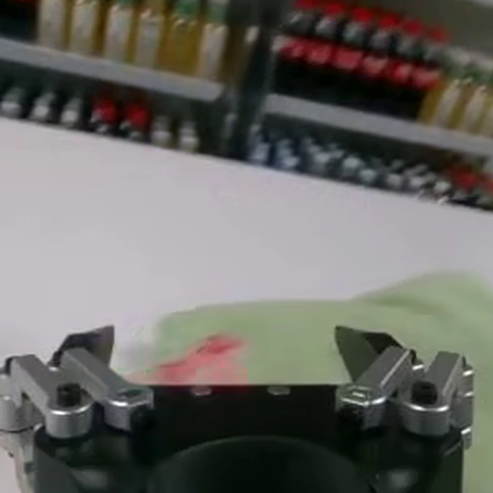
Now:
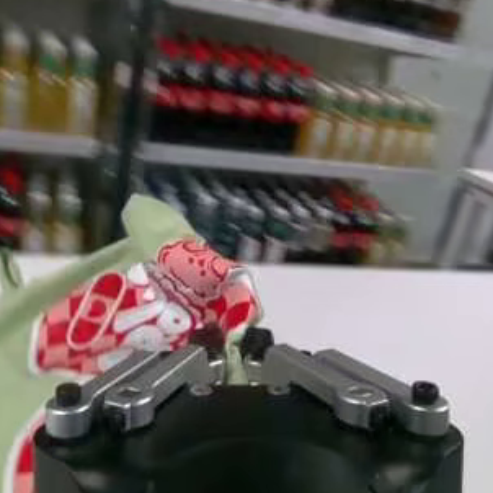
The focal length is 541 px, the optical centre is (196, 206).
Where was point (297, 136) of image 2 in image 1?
[423, 102]
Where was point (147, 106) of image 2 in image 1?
[273, 57]
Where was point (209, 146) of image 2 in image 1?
[330, 103]
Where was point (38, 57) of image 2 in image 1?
[175, 1]
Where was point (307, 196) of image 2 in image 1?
[425, 167]
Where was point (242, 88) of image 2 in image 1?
[370, 47]
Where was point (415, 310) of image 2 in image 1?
out of view
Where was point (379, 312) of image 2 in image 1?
out of view
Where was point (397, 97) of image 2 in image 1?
out of view
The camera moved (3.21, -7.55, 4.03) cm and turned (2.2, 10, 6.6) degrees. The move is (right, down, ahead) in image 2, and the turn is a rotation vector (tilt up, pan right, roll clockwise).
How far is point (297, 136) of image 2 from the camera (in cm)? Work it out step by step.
In image 1: (423, 102)
Lens distortion: small
Without the rotation = (423, 102) rotated by (-2.2, -10, -6.6) degrees = (306, 110)
Disparity in y = 110 - 136 = -26 px
Pixels from centre = 110 - 206 = -96 px
Depth = (focal length · move down - pixels from centre · move ahead) / disparity = (541 · (-7.55) - (-96) · 4.03) / (-26) = (-4084.55 - (-386.88)) / (-26) = -3697.67 / (-26) = 142.2 cm
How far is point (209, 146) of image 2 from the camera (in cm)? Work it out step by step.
In image 1: (330, 103)
Lens distortion: small
Without the rotation = (330, 103) rotated by (-2.2, -10, -6.6) degrees = (222, 118)
Disparity in y = 118 - 146 = -28 px
Pixels from centre = 118 - 206 = -88 px
Depth = (focal length · move down - pixels from centre · move ahead) / disparity = (541 · (-7.55) - (-88) · 4.03) / (-28) = (-4084.55 - (-354.64)) / (-28) = -3729.91 / (-28) = 133.2 cm
